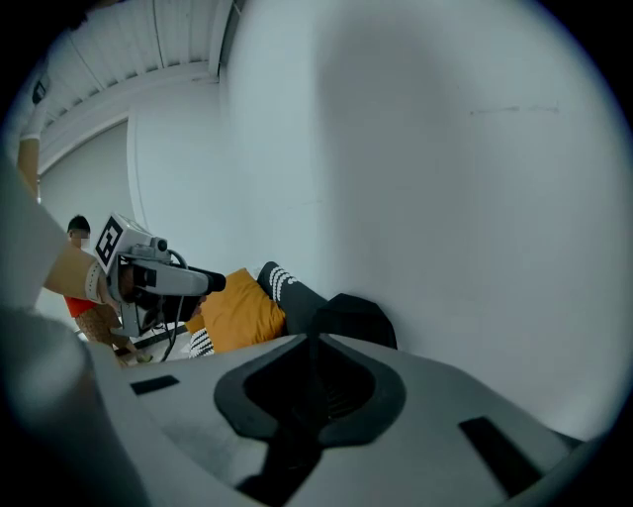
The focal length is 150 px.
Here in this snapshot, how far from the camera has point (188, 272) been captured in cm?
13.1

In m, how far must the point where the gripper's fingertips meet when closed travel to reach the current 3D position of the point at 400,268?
0.17

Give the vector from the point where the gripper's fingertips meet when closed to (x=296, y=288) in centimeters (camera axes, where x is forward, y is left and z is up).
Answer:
(46.7, 7.4, -8.3)

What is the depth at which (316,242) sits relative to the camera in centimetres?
39.9

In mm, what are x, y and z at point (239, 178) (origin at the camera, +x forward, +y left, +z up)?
(961, 565, 552)

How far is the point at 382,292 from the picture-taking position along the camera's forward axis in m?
0.26

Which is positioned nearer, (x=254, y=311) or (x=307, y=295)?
(x=307, y=295)

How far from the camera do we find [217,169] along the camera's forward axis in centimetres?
109.1

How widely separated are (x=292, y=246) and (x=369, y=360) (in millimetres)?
492

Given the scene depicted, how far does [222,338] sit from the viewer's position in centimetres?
53.6

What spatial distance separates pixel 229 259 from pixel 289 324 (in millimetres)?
1075

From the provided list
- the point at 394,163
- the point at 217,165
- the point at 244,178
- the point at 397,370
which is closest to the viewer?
the point at 397,370

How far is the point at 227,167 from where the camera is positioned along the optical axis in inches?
44.62

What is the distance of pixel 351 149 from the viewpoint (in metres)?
0.22

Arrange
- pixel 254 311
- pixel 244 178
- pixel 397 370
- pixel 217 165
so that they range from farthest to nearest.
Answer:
pixel 217 165 → pixel 244 178 → pixel 254 311 → pixel 397 370

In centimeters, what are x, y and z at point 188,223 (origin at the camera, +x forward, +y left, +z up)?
(107.1, 113.6, 27.1)

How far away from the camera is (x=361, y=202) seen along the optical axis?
24.0 cm

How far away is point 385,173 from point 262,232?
74.2 cm

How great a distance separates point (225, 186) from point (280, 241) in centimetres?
103.2

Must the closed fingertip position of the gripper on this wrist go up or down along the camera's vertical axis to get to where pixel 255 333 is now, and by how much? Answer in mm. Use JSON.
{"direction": "down", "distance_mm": 266}

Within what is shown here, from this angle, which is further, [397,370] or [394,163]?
[394,163]

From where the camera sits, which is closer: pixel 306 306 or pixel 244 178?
pixel 306 306

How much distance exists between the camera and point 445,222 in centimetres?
14.0

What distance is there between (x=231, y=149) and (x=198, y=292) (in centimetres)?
142.6

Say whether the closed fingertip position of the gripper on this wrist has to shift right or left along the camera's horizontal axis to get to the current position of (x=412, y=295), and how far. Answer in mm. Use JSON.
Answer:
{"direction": "right", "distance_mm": 154}

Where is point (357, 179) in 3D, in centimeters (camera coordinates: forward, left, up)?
(23.1, -6.8, 12.4)

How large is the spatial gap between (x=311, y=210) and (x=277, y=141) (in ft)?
0.90
